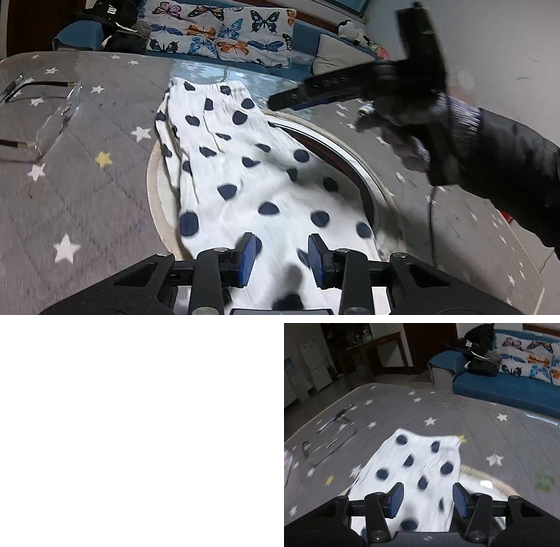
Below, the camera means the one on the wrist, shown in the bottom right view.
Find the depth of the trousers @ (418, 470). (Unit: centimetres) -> Close to 24.2 cm.
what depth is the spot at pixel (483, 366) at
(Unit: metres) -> Maybe 1.169 m.
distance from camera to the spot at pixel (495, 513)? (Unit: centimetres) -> 7.7 cm, roughly.
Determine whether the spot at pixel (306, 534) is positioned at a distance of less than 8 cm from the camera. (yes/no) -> Yes
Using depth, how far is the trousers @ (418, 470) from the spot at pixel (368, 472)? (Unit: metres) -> roughly 0.080 m
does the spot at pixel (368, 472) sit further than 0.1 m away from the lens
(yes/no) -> Yes
